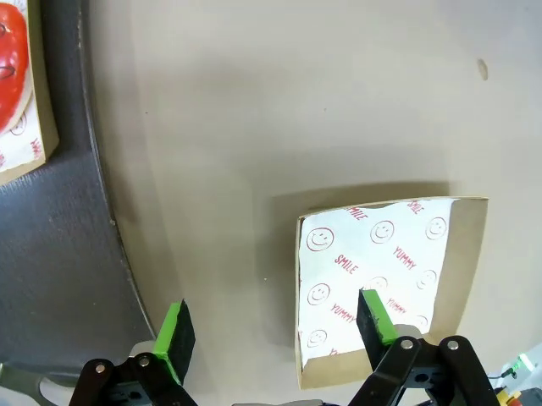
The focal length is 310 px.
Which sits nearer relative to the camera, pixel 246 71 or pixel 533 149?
pixel 246 71

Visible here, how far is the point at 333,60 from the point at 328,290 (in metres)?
0.151

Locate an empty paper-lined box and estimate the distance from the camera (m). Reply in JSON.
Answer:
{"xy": [389, 275], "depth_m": 0.210}

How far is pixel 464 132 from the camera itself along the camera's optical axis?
0.180 m

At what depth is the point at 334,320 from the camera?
0.217m

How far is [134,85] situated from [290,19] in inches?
3.80

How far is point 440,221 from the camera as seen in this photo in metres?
0.200

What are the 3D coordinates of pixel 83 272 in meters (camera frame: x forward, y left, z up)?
(0.187, 0.133, -0.047)

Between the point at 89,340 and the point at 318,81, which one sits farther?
the point at 89,340

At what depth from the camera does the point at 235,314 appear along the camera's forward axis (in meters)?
0.208

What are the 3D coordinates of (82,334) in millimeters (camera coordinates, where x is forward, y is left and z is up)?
(205, 155, -105)

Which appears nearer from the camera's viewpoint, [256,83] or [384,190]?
[256,83]

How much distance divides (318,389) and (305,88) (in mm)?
250

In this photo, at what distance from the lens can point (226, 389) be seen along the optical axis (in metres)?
0.235

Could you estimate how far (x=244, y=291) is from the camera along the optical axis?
0.203 metres

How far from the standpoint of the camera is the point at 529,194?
0.201 meters

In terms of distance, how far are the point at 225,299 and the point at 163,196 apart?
8.2 centimetres

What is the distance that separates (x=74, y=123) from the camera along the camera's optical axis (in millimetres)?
155
